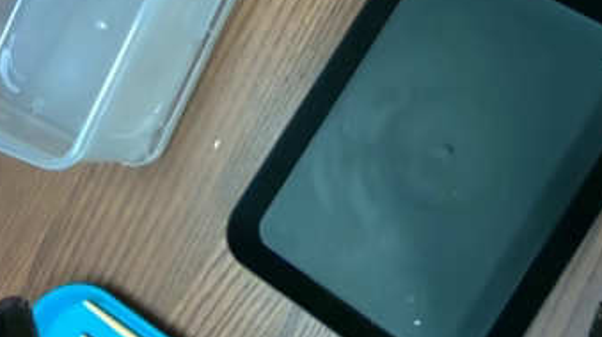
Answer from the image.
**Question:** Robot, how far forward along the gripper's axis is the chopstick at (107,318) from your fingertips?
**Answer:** 9.7 inches

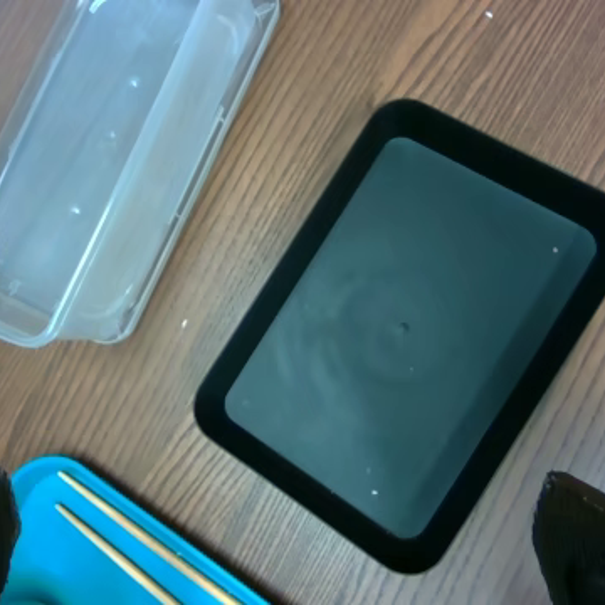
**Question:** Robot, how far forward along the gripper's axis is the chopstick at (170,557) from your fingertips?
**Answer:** 8.2 inches

